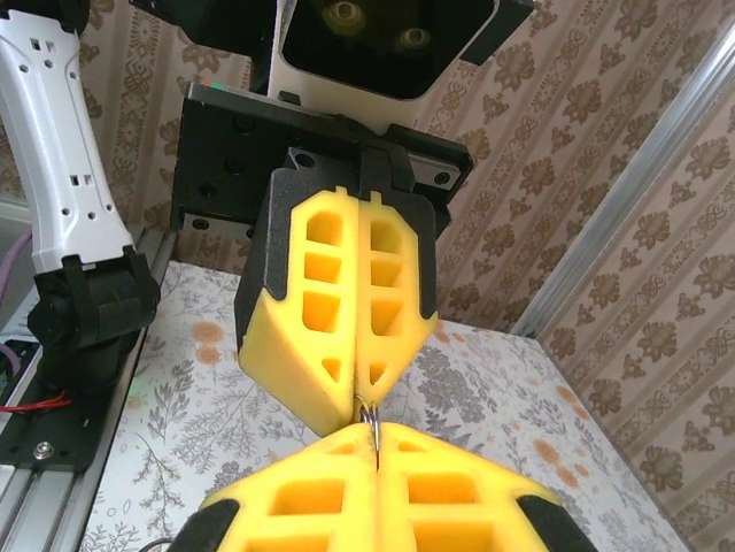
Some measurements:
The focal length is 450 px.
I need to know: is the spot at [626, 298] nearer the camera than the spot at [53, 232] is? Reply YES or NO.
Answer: NO.
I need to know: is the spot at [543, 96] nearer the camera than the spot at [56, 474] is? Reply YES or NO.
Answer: NO.
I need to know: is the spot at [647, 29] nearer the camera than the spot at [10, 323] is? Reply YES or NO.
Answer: NO.
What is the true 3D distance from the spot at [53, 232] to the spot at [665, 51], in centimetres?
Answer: 85.9 cm.
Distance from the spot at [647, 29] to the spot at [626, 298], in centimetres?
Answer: 43.5 cm.
